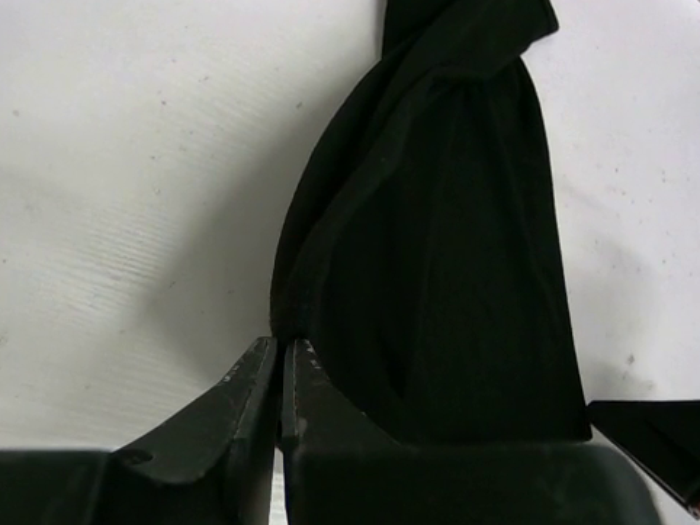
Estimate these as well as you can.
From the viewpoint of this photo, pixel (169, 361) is 10 inches away.
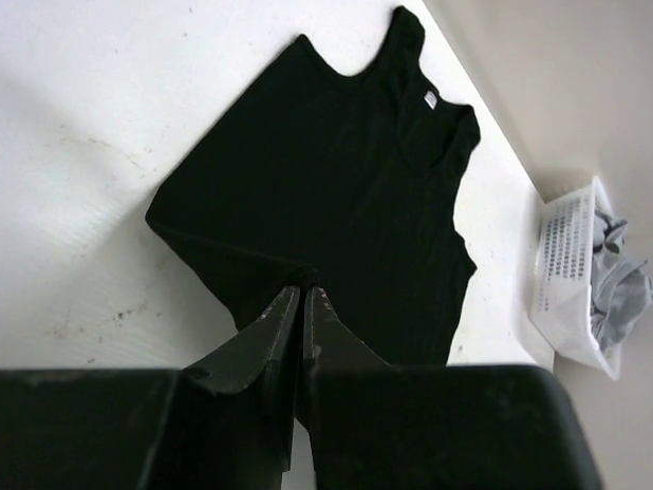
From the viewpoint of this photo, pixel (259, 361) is 3 inches away.
